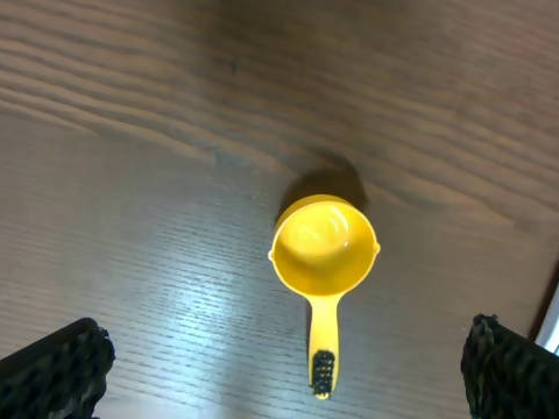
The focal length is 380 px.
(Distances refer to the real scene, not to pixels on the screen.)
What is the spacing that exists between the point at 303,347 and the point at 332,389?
3.7cm

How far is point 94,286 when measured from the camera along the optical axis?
25.7 centimetres

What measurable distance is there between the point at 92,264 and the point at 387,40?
0.244 m

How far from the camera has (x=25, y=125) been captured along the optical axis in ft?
0.780

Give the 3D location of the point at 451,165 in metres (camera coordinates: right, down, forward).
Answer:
(0.120, -0.030, 0.260)

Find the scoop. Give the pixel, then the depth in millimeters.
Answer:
[322, 247], 258 millimeters

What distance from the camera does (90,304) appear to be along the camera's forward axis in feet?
0.849

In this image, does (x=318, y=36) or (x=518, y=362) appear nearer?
(x=518, y=362)

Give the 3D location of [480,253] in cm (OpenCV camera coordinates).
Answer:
(14.7, 3.2, 27.2)

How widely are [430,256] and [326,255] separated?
0.077 meters

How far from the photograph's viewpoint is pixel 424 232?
0.266 metres

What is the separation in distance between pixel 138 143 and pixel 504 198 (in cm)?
25.6

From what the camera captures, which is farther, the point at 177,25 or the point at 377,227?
the point at 377,227

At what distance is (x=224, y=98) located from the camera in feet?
0.796

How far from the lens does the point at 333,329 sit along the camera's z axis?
0.249 m

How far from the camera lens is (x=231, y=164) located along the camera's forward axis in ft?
0.819

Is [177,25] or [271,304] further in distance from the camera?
[271,304]

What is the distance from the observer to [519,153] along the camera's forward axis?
0.261m
